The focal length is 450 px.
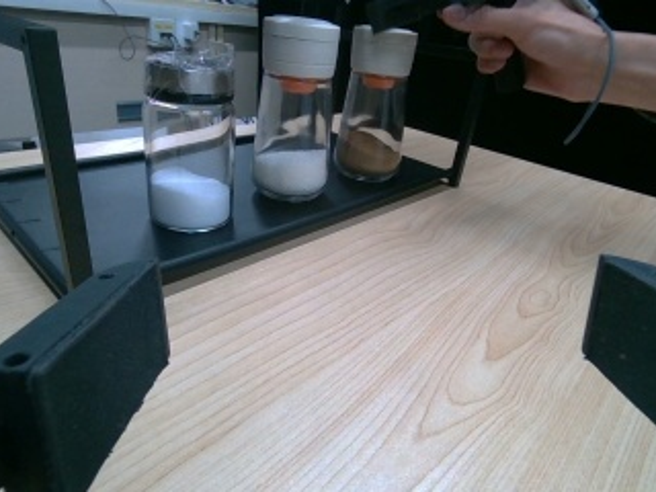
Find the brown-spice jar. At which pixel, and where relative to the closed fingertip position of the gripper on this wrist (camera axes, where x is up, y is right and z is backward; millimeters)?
[370, 105], offset (143, 31, -316)

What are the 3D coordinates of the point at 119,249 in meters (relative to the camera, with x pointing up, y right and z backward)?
(-0.002, -0.141, -0.300)

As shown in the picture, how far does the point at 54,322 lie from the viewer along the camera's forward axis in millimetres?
65

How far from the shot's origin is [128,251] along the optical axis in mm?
300

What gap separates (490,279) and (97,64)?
156.2cm

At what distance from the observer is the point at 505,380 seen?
0.237 metres

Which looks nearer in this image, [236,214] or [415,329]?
[415,329]

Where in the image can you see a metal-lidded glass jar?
(191, 138)

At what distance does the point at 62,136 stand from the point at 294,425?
0.162 metres

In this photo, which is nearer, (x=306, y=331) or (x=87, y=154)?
(x=306, y=331)

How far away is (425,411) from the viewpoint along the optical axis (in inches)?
8.33

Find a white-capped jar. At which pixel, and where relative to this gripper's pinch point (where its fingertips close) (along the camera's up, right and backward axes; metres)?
(298, 107), offset (0.121, -0.034, -0.252)

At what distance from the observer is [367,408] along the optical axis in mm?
209

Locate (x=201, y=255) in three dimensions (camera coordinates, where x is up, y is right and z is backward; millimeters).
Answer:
(-6, -84, -297)

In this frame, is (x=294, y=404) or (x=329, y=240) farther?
(x=329, y=240)

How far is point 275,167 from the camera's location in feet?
1.267

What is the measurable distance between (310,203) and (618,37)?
0.926 ft

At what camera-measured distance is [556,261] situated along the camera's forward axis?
374 mm

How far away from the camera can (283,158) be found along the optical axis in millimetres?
382

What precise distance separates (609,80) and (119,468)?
0.422m
